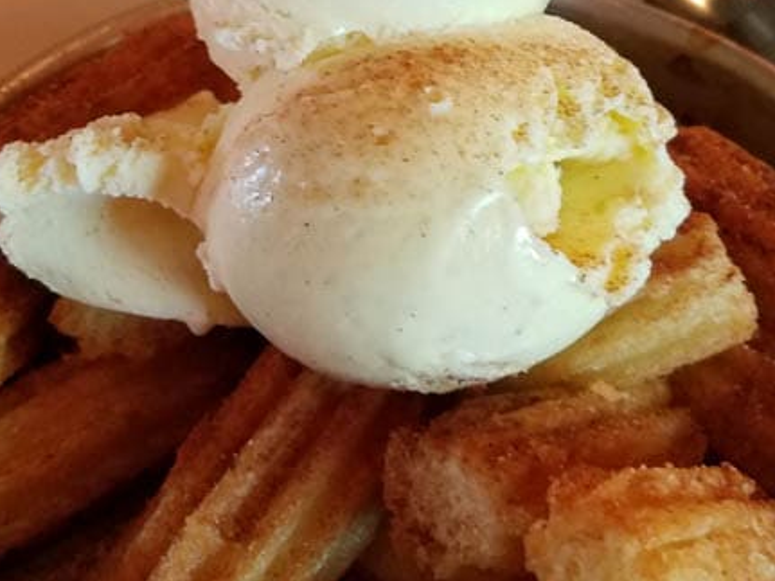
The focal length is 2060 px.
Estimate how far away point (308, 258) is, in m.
0.279
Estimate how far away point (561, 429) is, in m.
0.293
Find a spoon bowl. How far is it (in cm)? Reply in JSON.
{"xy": [766, 15], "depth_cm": 42.3}
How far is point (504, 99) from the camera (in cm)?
28.2
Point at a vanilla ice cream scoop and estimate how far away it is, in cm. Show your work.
Position in the image: (441, 204)
Endpoints: (204, 250), (668, 157)
Apparent size = sqrt((668 - 204)**2 + (250 - 157)**2) = 473 px
Physical size ~ 6.5 cm
Distance from the camera = focal length * physical size / apparent size = 2060 * 6.5 / 473 = 28.3 cm
